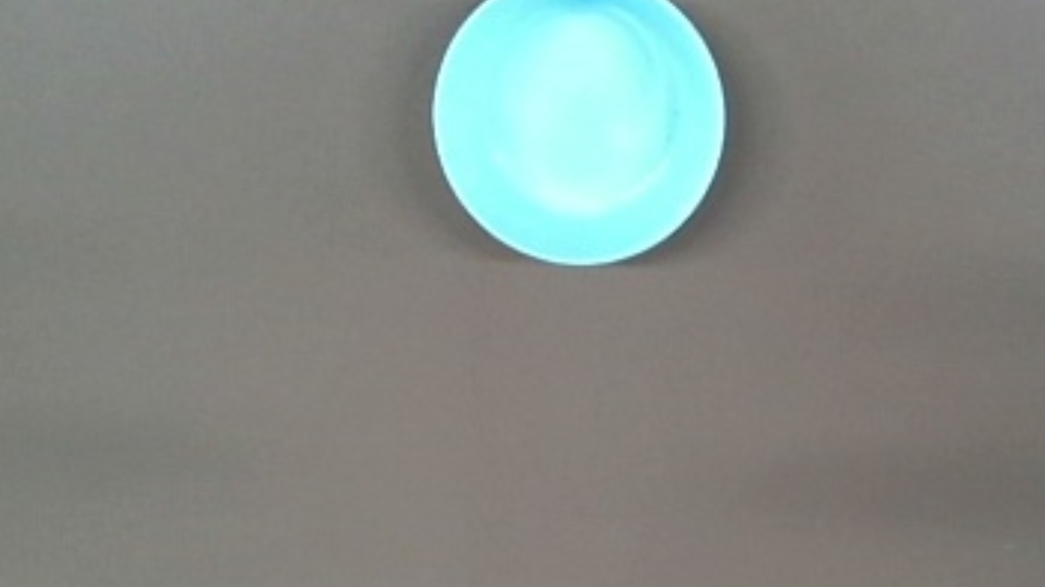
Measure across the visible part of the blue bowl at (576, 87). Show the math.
Actual span ≈ 12.0 cm
Opposite edges: (433, 116), (721, 116)
Span in the image = 721 - 433 = 288 px
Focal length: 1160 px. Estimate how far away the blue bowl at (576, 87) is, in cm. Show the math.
Depth = focal length · actual span / span in the image = 1160 · 12.0 / 288 = 48.3 cm
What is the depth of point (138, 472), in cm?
56.5
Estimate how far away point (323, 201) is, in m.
0.523
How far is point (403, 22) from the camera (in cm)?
49.9
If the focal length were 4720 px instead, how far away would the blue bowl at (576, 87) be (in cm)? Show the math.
Depth = focal length · actual span / span in the image = 4720 · 12.0 / 288 = 196.7 cm
